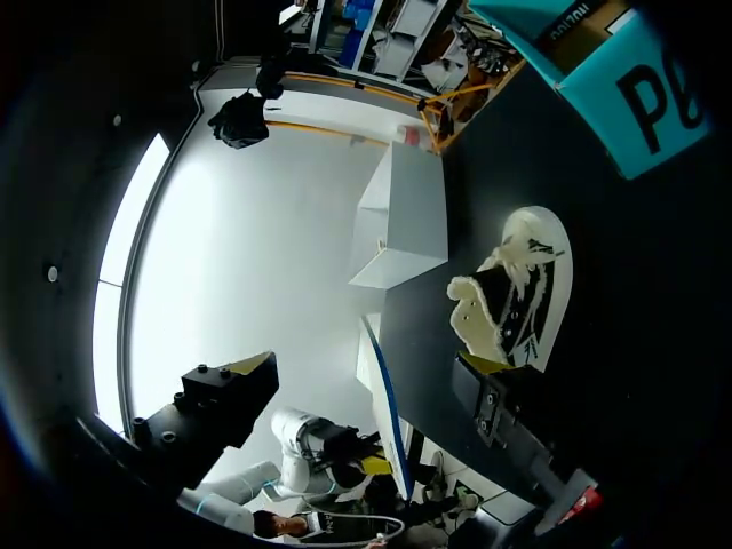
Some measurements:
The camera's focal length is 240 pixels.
Query: Quick sanity check: point (504, 108) more than 0.57 m out from the camera?
Result: no
Query: For this image, is point (484, 119) less than 0.3 m away from the camera?
Result: no
Query: I want the depth gap: how far behind point (397, 304) is point (190, 224)? [m] Round it. Leave out the unit.
Result: 0.8
Query: What is the direct line distance between point (504, 108) and point (300, 312)? [m] Round it. Leave out the unit.
Result: 1.6
Query: Say the depth of point (214, 183). [m] Round it. Leave out the unit.
Result: 1.6
Query: From where this photo was taken, how far away is point (204, 205)? [m] Round it. Leave out the unit.
Result: 1.5
Query: how far away is point (300, 312) from the camera in this shot
[m] Round it. Leave out the unit.
Result: 1.6
Query: What's the straight distance from point (397, 304) over to point (190, 224)? [m] Round it. Leave out the unit.
Result: 1.7
